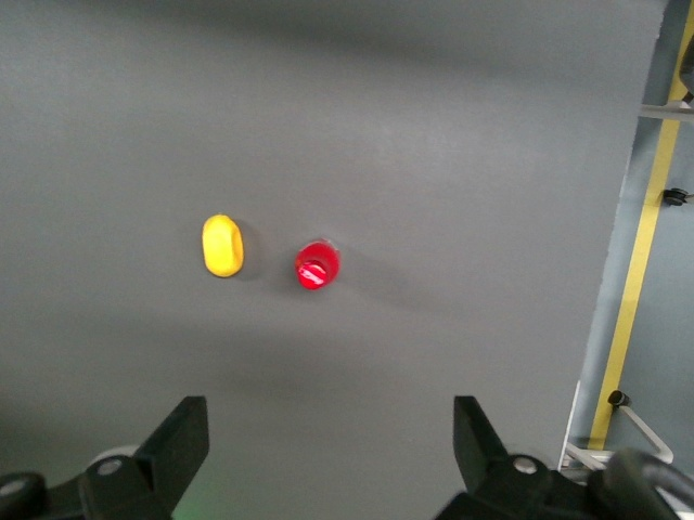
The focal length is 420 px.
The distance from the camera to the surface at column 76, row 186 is 22.1 inches.
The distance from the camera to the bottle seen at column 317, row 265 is 16.0 inches.
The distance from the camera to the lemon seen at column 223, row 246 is 21.0 inches.
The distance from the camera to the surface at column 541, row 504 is 3.3 inches.
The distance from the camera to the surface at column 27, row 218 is 22.2 inches.
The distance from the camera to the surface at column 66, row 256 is 22.6 inches.
